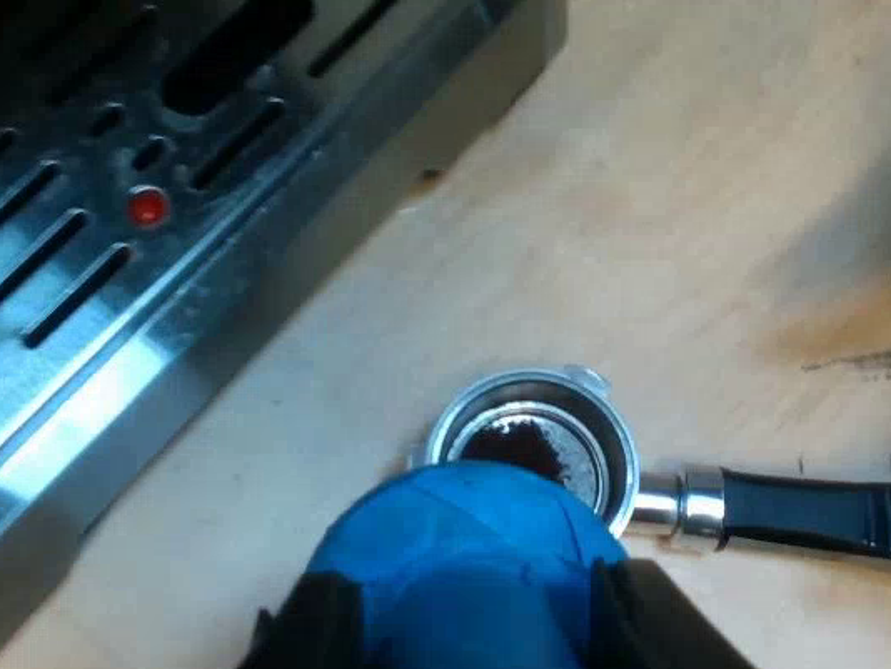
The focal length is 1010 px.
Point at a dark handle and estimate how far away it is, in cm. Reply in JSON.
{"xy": [885, 521], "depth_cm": 29.9}
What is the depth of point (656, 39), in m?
0.381
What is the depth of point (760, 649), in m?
0.310
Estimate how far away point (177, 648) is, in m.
0.292
